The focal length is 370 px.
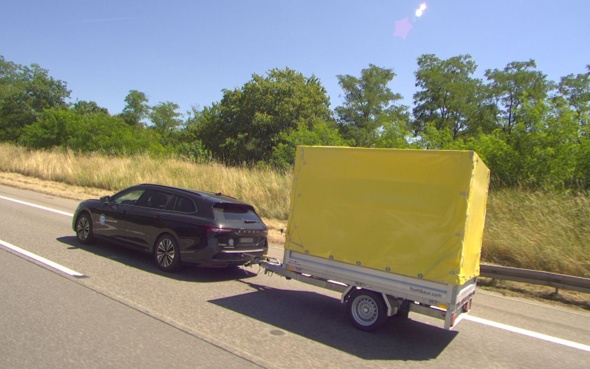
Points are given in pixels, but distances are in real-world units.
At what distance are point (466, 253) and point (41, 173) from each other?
32023 millimetres

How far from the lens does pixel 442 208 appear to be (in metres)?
4.21

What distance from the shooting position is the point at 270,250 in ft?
19.4

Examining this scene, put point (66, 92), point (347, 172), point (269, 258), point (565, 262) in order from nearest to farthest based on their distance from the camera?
1. point (347, 172)
2. point (269, 258)
3. point (565, 262)
4. point (66, 92)

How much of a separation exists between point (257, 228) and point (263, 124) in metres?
21.8

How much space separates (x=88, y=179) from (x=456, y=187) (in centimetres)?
2547

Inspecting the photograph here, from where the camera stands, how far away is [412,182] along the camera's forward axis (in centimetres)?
444

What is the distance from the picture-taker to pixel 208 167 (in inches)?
863

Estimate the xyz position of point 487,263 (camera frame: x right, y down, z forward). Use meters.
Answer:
(2.04, 0.81, 3.91)

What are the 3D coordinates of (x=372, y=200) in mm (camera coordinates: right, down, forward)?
(963, 187, 4634)

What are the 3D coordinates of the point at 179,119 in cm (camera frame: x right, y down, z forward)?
(-1262, -684, 4161)

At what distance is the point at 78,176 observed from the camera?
25405 mm

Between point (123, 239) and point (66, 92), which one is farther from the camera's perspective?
point (66, 92)

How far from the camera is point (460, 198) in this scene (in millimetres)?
4125

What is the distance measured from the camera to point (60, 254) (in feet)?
22.0

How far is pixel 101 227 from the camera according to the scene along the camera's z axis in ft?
25.6

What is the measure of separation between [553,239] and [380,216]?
27.8 feet

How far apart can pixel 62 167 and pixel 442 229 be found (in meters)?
29.9

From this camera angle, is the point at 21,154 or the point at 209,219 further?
the point at 21,154

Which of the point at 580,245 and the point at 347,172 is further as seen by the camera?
the point at 580,245

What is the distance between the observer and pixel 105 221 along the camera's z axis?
25.0 ft

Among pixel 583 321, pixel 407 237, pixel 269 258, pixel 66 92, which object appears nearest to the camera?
pixel 407 237

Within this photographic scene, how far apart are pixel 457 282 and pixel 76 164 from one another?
2930cm
